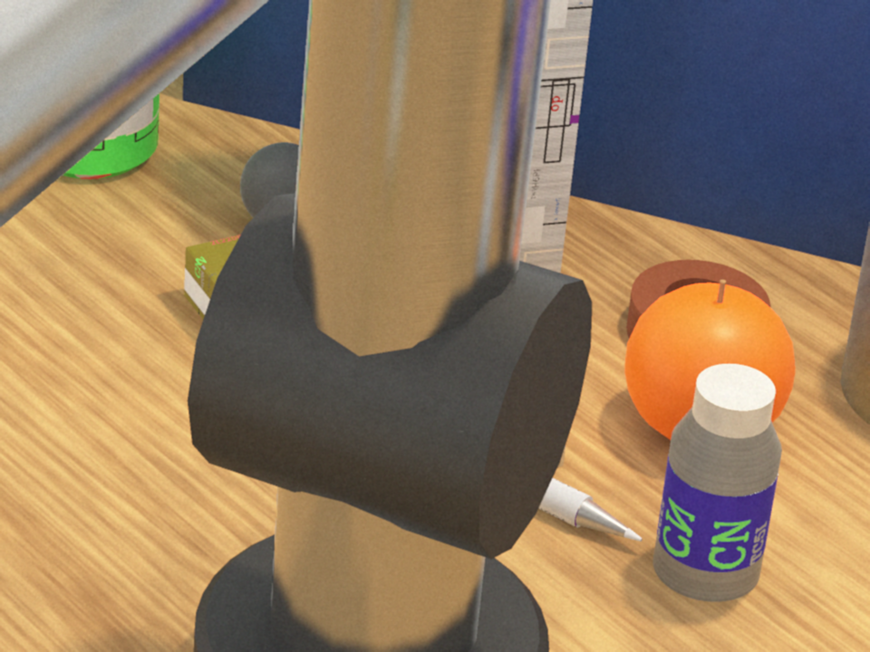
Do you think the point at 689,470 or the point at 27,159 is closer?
the point at 27,159

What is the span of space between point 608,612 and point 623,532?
1.63 inches

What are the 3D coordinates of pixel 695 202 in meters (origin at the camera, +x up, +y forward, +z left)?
(0.057, 1.374, -0.120)

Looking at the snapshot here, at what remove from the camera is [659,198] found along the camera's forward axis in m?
1.38

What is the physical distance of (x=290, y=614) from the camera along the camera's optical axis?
3.441 ft

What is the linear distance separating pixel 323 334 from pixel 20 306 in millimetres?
345

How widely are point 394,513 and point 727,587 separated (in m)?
0.21

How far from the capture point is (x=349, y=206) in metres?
0.94

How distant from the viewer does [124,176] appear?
1.38 m

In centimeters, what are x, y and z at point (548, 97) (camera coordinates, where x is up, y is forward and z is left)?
(9.8, 127.5, -4.9)

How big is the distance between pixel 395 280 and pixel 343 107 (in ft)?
0.20

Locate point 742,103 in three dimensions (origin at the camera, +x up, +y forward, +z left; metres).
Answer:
(0.100, 1.338, -0.138)

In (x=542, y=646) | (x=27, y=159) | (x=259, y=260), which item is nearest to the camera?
(x=27, y=159)

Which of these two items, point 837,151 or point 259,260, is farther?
point 837,151

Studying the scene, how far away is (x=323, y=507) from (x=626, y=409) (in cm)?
27.6

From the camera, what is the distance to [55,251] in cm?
132.5

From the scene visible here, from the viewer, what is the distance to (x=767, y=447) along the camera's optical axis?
44.42 inches

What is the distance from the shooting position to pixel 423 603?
103.1cm

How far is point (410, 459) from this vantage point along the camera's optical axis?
96.8 cm

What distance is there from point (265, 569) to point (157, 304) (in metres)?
0.23

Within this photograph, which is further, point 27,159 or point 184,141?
point 184,141

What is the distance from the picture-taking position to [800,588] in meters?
1.17

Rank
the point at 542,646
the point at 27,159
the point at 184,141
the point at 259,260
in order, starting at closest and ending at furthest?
the point at 27,159 < the point at 259,260 < the point at 542,646 < the point at 184,141
